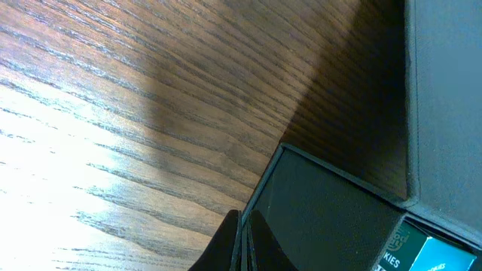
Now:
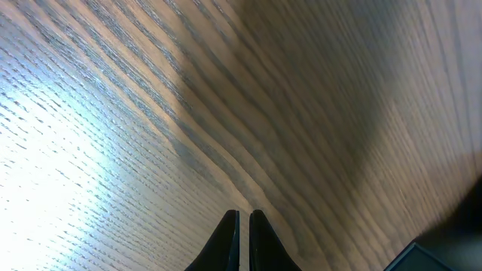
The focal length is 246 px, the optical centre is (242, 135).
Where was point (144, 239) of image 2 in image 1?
out of view
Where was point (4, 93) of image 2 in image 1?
out of view
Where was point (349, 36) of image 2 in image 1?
out of view
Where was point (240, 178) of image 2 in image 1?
out of view
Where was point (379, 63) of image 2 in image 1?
out of view
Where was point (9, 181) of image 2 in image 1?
out of view
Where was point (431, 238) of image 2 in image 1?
[322, 127]
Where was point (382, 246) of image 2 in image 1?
[213, 168]
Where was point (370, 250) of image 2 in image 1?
[187, 181]
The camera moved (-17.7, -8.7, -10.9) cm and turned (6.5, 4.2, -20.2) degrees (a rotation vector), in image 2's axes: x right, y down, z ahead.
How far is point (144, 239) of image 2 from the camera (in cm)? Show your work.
Same point in image 1: out of view, so can't triangulate
Depth by eye ≈ 15.4 cm
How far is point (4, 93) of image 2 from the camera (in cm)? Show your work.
Same point in image 1: out of view, so can't triangulate
Depth by eye ≈ 11.0 cm
